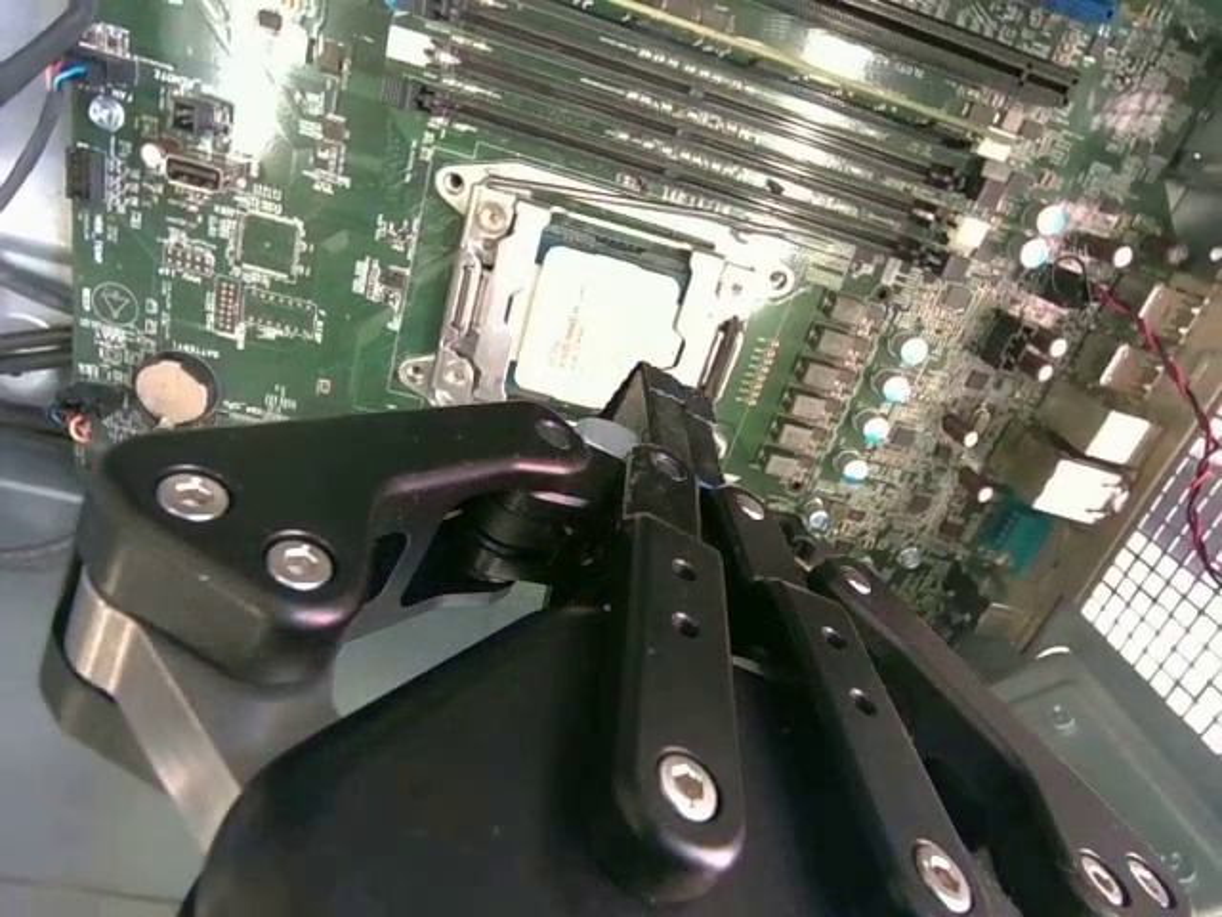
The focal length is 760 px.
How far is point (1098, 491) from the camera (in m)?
0.223
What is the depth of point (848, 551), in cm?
26.5
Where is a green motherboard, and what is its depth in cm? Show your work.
Pixel: (350, 205)
Endpoints: (79, 305), (1091, 305)
Size in pixels = 1091 − 79 = 1012 px
Actual size ≈ 28.9 cm
Distance from the camera = focal length × actual size ÷ size in pixels = 760 × 28.9 ÷ 1012 = 21.7 cm
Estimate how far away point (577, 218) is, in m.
0.207
